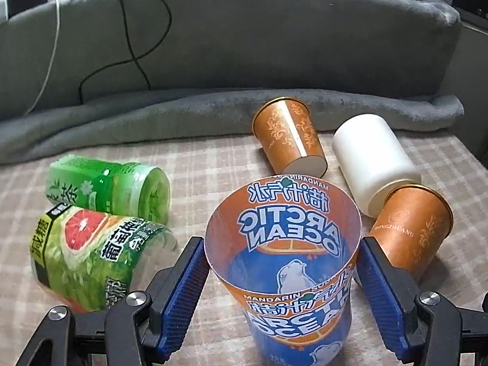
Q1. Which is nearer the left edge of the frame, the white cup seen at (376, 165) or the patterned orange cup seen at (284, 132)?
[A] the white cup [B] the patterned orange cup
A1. [B] the patterned orange cup

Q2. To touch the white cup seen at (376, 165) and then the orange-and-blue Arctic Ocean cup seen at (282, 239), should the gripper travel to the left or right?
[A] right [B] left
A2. [B] left

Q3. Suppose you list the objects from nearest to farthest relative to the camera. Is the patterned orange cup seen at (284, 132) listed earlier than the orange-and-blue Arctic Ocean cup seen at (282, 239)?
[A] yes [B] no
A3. [B] no

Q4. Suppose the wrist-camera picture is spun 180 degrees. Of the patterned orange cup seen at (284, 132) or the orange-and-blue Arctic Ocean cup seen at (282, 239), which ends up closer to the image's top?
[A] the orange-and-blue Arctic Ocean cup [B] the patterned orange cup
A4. [A] the orange-and-blue Arctic Ocean cup

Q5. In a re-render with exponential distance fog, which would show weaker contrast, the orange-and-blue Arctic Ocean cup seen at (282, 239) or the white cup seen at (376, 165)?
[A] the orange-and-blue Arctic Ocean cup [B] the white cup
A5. [B] the white cup

